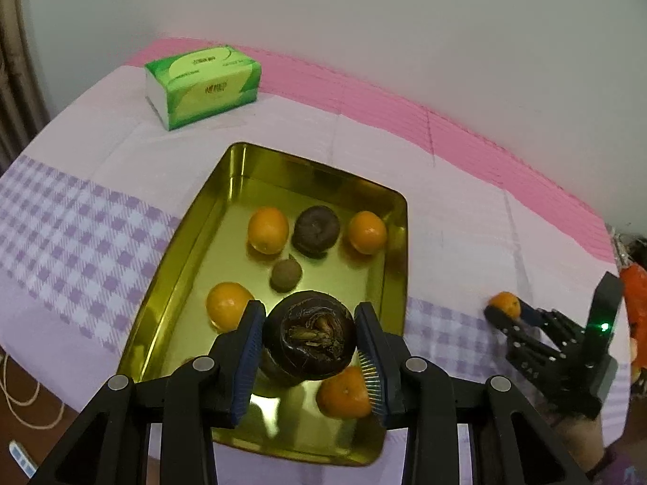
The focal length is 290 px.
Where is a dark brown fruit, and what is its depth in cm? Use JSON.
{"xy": [318, 231], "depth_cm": 24.9}
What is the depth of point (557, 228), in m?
0.408
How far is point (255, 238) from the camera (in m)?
0.234
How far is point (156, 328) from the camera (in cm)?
19.2
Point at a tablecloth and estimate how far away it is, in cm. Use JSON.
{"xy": [85, 178], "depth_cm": 24.9}
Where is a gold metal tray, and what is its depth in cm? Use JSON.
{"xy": [232, 178], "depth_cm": 28.3}
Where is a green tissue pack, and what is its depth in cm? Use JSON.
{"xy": [203, 84], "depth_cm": 29.3}
